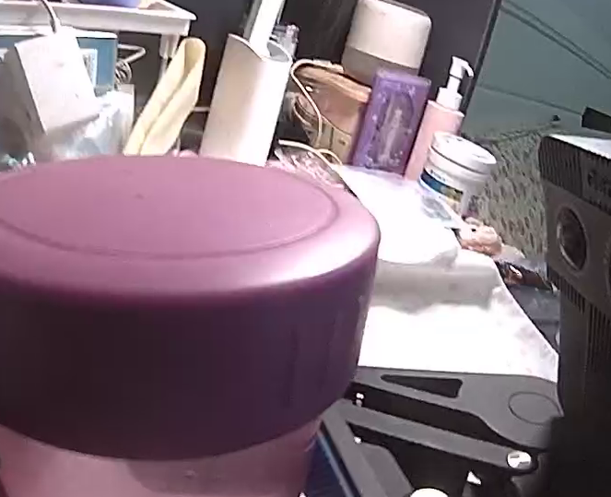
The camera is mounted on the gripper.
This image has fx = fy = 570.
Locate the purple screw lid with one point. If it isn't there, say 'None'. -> column 155, row 290
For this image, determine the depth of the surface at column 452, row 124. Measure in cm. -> 61.6
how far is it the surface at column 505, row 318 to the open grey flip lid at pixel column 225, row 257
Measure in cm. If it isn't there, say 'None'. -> None
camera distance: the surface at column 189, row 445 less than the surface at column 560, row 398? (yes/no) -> yes
